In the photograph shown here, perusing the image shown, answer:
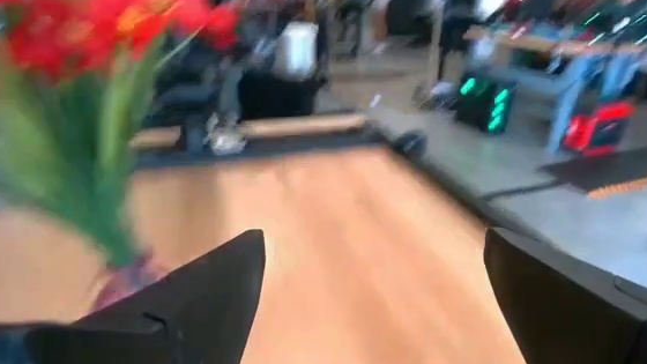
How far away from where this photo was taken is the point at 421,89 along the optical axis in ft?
15.39

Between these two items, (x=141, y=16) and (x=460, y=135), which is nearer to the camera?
(x=141, y=16)

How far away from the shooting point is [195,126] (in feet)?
2.16

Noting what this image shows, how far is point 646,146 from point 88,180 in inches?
167.21

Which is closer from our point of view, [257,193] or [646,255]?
[257,193]

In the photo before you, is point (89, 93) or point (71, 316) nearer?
point (89, 93)

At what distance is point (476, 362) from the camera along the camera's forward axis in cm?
32.0

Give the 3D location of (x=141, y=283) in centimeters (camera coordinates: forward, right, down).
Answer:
(22.5, -10.8, 6.1)

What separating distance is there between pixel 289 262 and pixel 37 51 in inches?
12.96

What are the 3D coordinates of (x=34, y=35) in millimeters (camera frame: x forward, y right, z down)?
(153, -117, -59)

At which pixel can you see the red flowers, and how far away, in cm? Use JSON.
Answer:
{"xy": [83, 36], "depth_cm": 16.0}

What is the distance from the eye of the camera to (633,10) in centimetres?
276.6

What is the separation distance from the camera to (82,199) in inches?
7.67

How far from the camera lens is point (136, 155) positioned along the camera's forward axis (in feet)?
2.20

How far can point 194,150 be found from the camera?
2.237ft

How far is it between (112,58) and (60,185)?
6.8 centimetres

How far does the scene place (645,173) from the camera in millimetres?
2683
